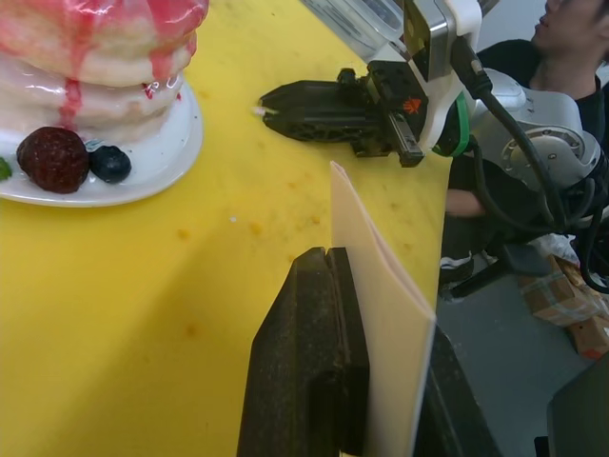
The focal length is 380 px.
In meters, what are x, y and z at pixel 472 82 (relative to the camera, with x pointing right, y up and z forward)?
(0.076, 0.064, 0.163)

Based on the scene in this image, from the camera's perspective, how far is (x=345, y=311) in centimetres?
6.1

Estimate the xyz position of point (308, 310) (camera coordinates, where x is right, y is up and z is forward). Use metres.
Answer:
(0.001, -0.013, 0.061)

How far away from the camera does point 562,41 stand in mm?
586

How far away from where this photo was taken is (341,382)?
0.175ft

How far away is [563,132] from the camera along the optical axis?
24.7 centimetres

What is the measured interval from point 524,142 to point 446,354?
187 millimetres

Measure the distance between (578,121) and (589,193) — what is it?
0.056m

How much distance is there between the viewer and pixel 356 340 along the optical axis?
0.189 ft

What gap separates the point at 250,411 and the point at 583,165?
0.296 meters

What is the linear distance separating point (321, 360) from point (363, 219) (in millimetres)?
28

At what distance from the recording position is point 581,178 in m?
0.266

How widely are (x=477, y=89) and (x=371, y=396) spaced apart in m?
0.155

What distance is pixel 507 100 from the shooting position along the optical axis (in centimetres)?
25.5

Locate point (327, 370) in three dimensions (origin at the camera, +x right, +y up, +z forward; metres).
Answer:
(0.004, -0.020, 0.053)

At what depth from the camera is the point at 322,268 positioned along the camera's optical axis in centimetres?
7.0

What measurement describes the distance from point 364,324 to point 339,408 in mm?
13

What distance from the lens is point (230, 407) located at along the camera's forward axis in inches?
3.01
